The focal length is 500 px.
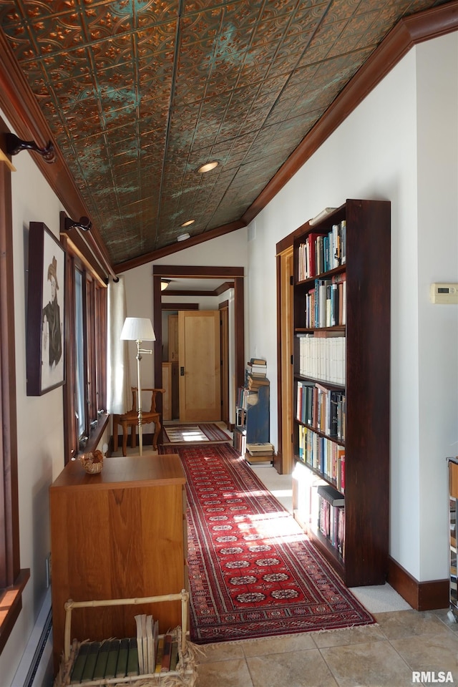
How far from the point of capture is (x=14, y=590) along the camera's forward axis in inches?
66.1

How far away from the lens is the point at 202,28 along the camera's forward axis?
190 cm

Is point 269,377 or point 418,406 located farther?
point 269,377

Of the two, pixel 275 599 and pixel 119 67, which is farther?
pixel 275 599

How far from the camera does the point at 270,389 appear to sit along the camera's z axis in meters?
5.43

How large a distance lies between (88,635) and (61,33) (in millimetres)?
2227

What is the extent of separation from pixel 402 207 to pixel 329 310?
0.72 metres

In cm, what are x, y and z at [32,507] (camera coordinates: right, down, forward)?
(-82, 69, 207)

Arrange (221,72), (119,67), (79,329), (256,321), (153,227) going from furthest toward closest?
(256,321) → (153,227) → (79,329) → (221,72) → (119,67)

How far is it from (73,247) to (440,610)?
2978 millimetres

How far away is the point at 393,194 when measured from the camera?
2664mm

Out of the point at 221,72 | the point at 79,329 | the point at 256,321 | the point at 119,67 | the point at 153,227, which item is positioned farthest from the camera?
the point at 256,321

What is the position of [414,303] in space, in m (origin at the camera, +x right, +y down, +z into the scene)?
(0.92, -0.20, 2.46)

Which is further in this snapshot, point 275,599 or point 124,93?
point 275,599

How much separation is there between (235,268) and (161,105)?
4267 millimetres

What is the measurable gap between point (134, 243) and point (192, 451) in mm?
2571

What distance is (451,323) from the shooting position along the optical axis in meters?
2.46

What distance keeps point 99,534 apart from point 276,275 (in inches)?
138

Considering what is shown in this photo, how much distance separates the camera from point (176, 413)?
9.38m

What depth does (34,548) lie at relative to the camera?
2098 millimetres

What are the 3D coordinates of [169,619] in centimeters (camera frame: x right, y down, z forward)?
(-25, 117, 211)

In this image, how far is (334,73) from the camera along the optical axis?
2797 millimetres

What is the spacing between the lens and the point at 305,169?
408 cm
